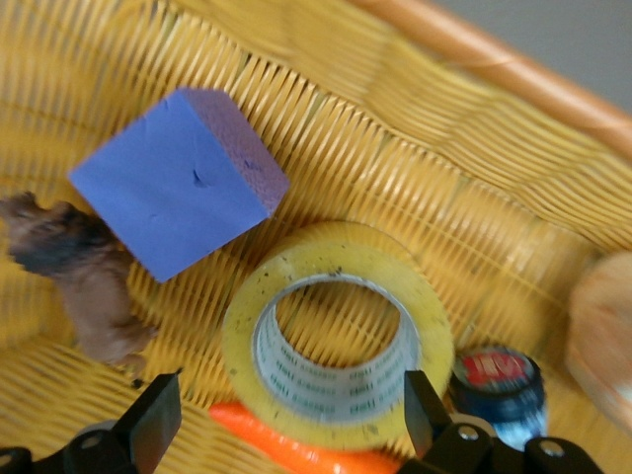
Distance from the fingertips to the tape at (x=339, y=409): 52 mm.
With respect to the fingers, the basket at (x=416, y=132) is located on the right.
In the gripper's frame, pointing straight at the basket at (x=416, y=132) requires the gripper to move up.
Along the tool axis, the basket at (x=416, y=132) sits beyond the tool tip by 30 mm.
